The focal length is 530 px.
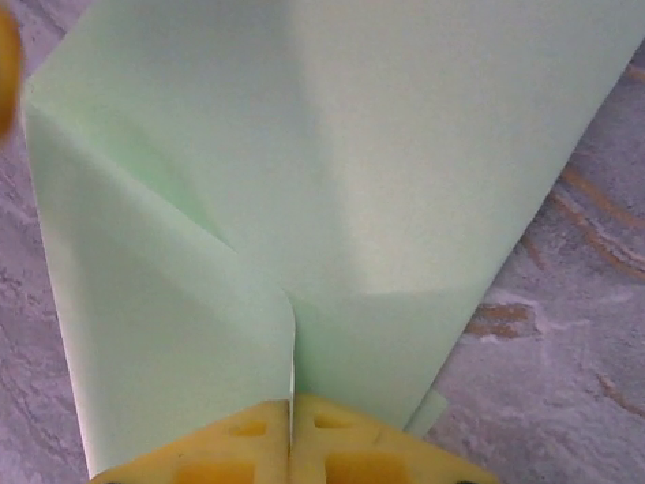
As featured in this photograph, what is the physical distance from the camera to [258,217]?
0.099 meters

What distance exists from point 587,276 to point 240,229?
0.058 m

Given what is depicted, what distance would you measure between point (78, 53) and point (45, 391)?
0.252 ft

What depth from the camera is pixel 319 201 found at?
0.095 metres

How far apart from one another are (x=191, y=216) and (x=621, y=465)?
8.2 cm

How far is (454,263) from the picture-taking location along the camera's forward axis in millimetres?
88

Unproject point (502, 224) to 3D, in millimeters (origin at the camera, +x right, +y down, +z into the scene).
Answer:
(28, -3, 86)

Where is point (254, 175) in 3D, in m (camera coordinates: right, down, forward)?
(-0.013, -0.013, 0.099)

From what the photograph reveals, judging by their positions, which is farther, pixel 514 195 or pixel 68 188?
pixel 68 188

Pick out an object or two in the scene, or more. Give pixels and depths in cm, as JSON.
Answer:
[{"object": "plain pale green paper", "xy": [392, 101], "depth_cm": 9.1}, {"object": "table", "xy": [610, 345], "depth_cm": 8.2}]

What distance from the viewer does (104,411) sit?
111 millimetres

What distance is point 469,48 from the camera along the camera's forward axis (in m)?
0.086

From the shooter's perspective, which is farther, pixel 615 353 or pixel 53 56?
pixel 53 56

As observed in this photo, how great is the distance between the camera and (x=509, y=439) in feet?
0.283

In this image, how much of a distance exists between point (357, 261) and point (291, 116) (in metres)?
0.029

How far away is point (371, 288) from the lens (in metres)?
0.092

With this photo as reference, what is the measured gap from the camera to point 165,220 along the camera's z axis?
4.10 inches
